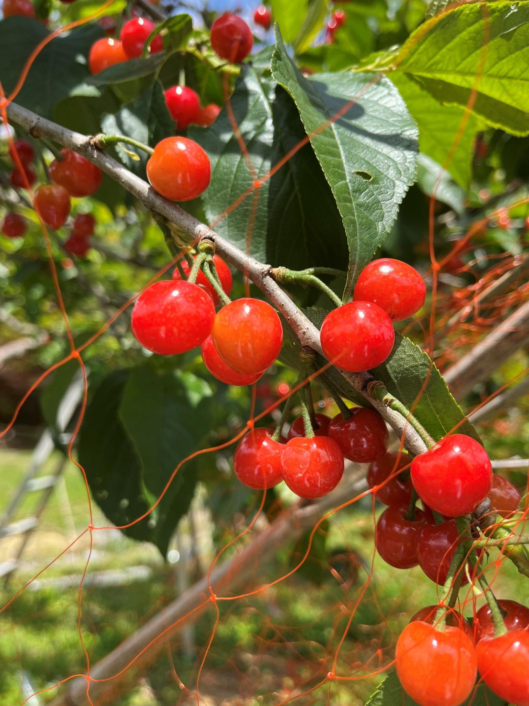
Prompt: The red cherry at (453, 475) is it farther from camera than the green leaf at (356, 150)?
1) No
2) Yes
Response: 1) No

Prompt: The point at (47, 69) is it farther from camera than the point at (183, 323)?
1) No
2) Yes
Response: 2) Yes

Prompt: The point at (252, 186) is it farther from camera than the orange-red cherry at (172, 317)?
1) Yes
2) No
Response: 1) Yes

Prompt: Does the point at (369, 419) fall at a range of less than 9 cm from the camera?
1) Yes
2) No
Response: 2) No

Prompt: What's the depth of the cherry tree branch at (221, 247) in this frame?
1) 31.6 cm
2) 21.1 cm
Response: 2) 21.1 cm

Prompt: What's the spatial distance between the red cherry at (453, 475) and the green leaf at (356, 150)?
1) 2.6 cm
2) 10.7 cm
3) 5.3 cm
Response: 2) 10.7 cm

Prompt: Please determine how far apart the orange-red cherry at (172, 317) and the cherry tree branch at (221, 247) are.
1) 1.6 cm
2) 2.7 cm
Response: 2) 2.7 cm

